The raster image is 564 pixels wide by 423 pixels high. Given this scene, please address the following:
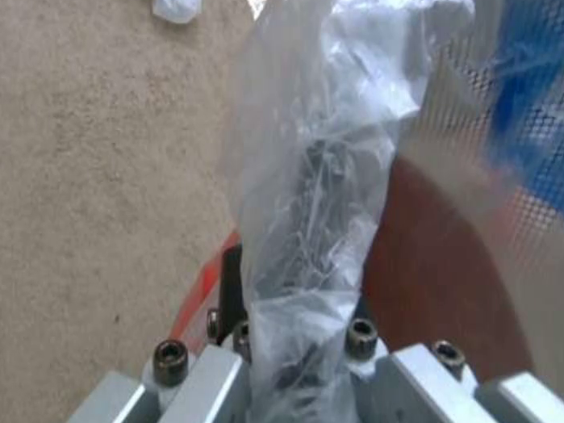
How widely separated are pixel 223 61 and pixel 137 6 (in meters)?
0.144

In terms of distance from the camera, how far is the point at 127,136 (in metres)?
0.513

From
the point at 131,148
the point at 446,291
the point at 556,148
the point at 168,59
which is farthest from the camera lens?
the point at 168,59

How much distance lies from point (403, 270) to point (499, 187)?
0.178 feet

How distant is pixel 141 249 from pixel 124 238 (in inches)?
0.89

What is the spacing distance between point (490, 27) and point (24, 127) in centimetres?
48.9

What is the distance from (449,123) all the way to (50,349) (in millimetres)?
399

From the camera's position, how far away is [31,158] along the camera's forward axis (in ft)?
1.462

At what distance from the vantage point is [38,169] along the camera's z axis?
0.445 m

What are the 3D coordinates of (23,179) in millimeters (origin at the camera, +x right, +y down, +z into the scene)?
(-302, -29, 434)

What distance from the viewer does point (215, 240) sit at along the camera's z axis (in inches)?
20.47

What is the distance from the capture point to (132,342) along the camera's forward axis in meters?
0.427

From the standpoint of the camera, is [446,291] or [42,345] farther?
[42,345]

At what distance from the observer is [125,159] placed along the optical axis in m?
0.500

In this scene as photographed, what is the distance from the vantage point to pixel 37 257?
1.352 feet

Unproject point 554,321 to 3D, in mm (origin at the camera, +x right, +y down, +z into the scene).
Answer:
(131, 40, 201)

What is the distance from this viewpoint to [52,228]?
1.408ft

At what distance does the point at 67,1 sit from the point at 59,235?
0.903 ft

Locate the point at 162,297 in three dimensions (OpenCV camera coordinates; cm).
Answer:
(-14.4, 7.7, 46.1)

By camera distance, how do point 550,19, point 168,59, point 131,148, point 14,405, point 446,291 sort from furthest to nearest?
point 168,59 → point 131,148 → point 14,405 → point 446,291 → point 550,19

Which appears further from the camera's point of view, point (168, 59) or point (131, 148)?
point (168, 59)

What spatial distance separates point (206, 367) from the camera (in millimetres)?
79
